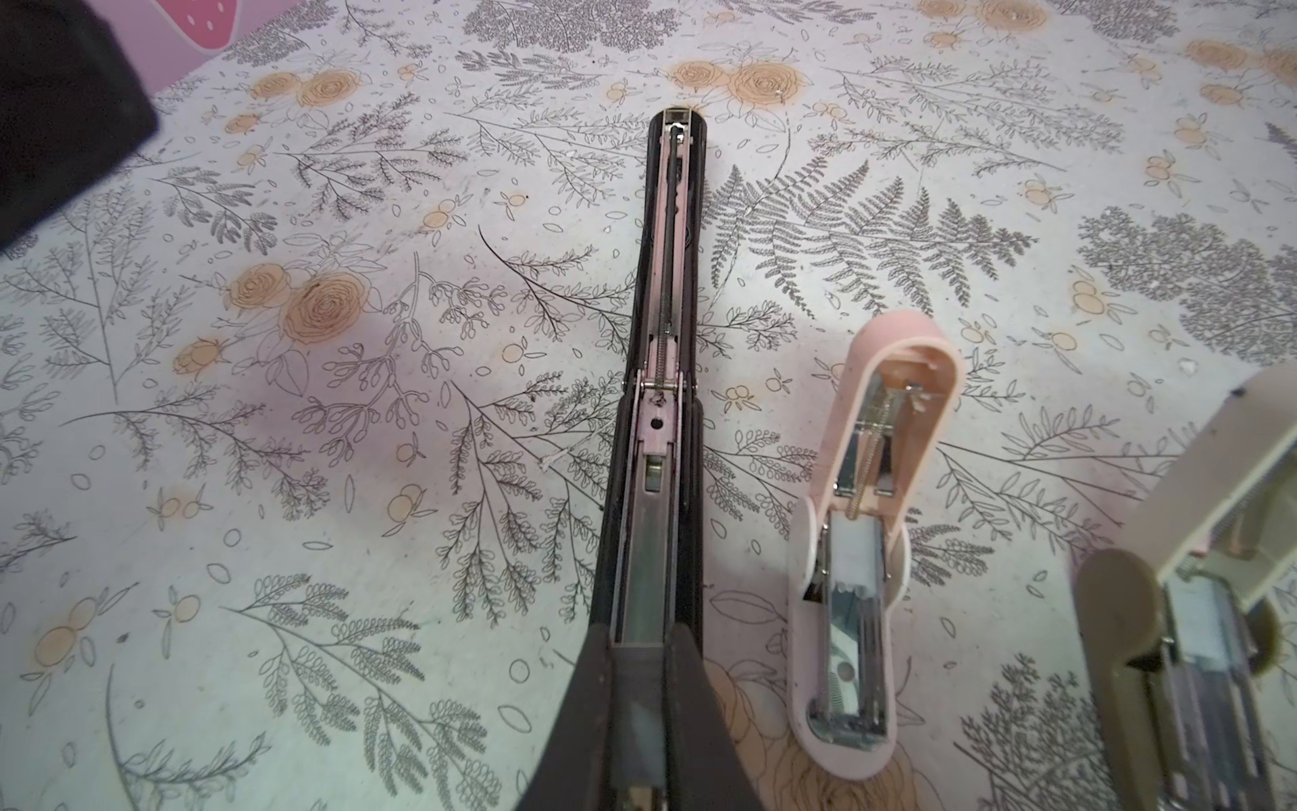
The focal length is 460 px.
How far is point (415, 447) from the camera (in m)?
0.18
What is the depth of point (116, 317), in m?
0.22
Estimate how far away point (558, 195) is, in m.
0.24
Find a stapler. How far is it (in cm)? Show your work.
Position in the image: (902, 373)
Edges: (819, 763), (904, 311)
Size in pixels = sqrt((904 - 819)**2 + (763 - 311)**2) = 460 px
Physical size ~ 11.2 cm
Distance from the camera = focal length * physical size / size in pixels = 460 * 11.2 / 460 = 11.2 cm
